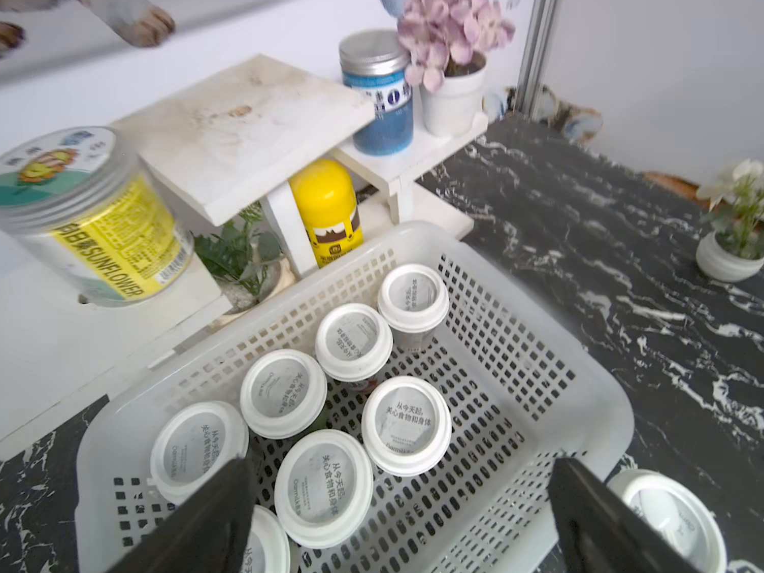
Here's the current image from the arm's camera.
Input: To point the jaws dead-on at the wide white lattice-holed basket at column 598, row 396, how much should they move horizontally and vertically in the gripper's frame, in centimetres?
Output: 14.7 centimetres right, then 10.0 centimetres down
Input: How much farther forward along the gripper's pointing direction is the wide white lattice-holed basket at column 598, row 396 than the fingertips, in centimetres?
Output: approx. 13.1 centimetres
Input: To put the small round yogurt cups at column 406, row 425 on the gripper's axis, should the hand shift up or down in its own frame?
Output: down
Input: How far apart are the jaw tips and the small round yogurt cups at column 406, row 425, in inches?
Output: approx. 7.2 inches
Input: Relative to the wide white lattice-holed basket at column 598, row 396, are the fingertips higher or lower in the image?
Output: lower
